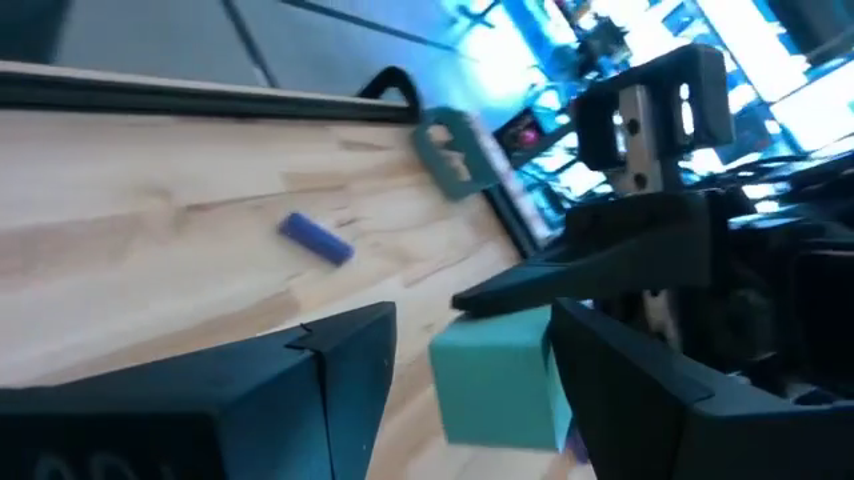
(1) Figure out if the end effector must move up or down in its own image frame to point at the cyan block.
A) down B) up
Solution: A) down
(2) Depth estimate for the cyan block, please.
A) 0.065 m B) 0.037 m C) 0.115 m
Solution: C) 0.115 m
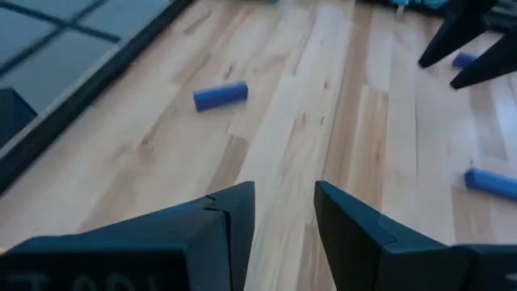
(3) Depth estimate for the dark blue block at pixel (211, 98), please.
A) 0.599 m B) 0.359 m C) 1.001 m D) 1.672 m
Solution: B) 0.359 m
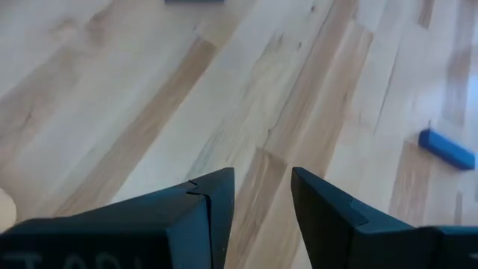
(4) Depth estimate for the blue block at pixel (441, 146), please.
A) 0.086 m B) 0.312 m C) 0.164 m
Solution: B) 0.312 m
